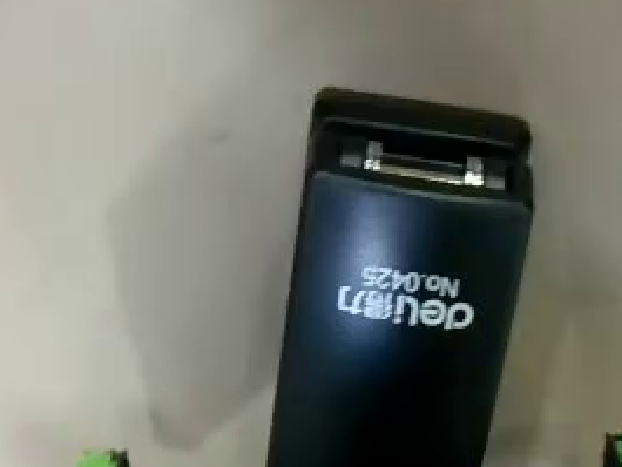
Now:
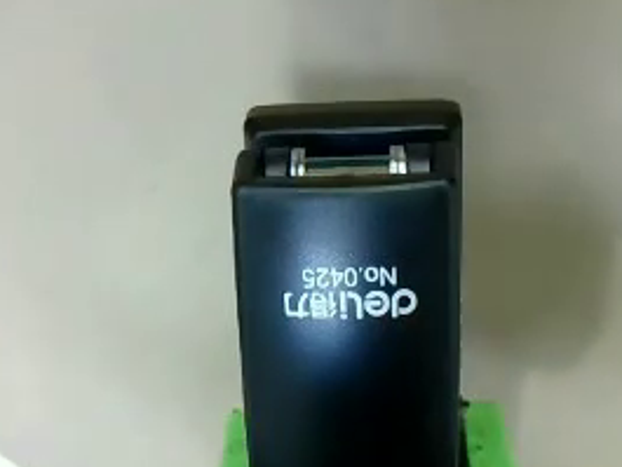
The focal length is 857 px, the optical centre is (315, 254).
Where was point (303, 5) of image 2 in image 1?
[198, 186]
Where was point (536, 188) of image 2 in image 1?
hidden
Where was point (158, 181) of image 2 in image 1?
[24, 338]
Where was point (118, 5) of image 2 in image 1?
out of view
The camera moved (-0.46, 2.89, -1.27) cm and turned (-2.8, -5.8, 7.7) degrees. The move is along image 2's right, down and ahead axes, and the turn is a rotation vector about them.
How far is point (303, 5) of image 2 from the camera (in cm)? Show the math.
Same point in image 1: (198, 186)
Lens distortion: too large to triangulate
Estimated depth ≈ 15.0 cm
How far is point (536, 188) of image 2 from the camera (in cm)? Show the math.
Same point in image 1: hidden, so can't triangulate
Estimated depth ≈ 16.1 cm
